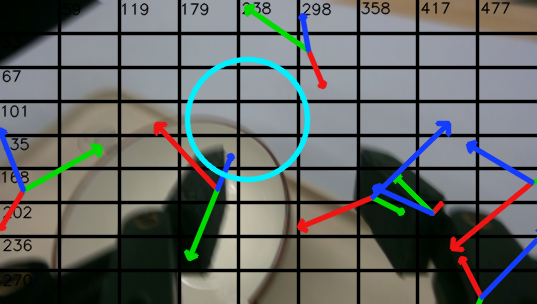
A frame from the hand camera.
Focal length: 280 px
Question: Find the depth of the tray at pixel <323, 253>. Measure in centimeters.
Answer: 16.8 cm

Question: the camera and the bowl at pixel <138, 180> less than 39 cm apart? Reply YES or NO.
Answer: YES

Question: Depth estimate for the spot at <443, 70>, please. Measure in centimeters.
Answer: 23.8 cm

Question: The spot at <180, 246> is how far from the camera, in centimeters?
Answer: 7.1 cm

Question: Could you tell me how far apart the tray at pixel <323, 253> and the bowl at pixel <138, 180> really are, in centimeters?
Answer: 11.7 cm

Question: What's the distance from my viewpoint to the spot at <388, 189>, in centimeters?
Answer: 8.1 cm

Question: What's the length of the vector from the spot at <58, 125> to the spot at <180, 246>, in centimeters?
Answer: 26.4 cm

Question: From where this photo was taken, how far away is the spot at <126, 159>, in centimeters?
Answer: 15.4 cm

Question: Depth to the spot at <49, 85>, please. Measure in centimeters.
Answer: 31.5 cm

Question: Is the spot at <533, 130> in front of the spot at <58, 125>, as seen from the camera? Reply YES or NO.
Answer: YES

